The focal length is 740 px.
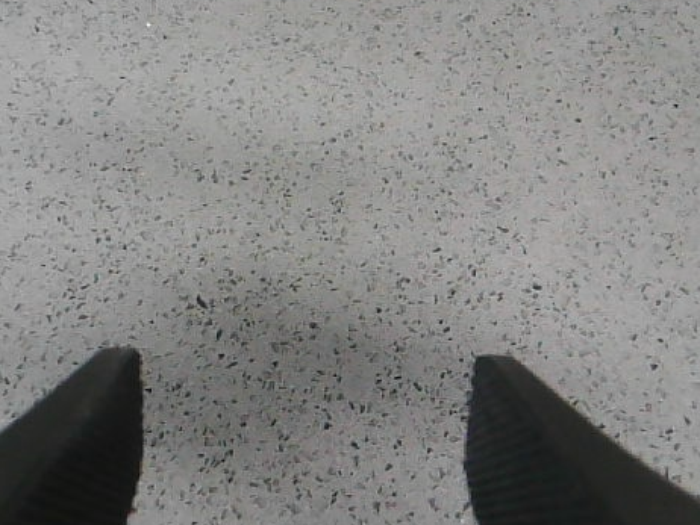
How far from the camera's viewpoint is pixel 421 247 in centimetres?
27.4

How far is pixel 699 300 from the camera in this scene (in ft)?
0.90

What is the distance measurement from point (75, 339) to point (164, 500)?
0.203 ft

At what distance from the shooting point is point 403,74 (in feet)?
1.00

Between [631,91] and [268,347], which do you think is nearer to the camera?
[268,347]

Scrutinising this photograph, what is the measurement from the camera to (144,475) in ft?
0.78

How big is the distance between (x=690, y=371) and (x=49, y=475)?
0.768ft

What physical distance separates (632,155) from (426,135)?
79 millimetres

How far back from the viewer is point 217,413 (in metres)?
0.25

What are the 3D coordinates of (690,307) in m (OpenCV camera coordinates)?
(0.119, 0.016, 0.272)

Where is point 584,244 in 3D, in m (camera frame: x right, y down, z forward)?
(0.085, -0.007, 0.279)

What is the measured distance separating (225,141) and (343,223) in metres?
0.06

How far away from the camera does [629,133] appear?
0.983ft

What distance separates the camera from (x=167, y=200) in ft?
0.90

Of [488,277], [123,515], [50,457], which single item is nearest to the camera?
[50,457]

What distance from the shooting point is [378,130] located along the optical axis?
29.3 centimetres

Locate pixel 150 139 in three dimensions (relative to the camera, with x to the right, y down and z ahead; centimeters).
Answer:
(-7.7, -4.8, 28.4)

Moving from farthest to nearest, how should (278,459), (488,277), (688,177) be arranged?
(688,177)
(488,277)
(278,459)

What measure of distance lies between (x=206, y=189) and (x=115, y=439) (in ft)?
0.60

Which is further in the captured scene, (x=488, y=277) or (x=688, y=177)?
(x=688, y=177)

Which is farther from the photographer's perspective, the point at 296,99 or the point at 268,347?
the point at 296,99

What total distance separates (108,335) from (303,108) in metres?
0.12

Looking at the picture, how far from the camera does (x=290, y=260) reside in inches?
10.56
